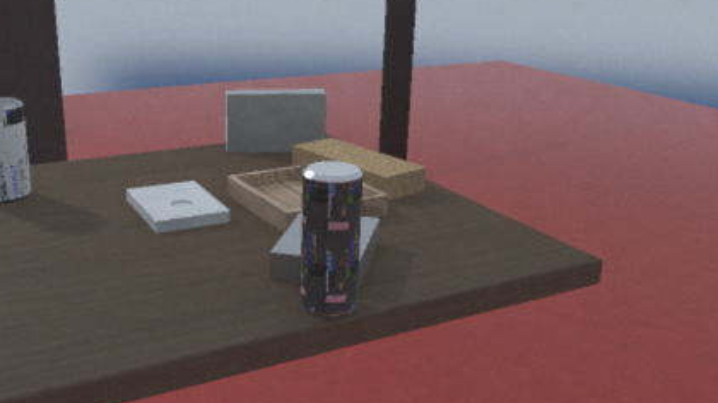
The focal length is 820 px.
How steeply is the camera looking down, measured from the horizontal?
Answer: 19 degrees
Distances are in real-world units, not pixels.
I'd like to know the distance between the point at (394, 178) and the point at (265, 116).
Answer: 0.278 meters
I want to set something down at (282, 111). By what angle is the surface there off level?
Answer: 90 degrees
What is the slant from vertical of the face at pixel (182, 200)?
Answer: 90 degrees
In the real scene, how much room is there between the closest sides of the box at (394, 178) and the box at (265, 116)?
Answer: 0.045 meters
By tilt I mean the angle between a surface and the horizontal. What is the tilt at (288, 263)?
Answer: 89 degrees
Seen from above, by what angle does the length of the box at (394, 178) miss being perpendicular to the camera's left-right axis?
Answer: 44 degrees
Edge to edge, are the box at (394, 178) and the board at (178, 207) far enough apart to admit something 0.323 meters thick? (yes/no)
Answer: No
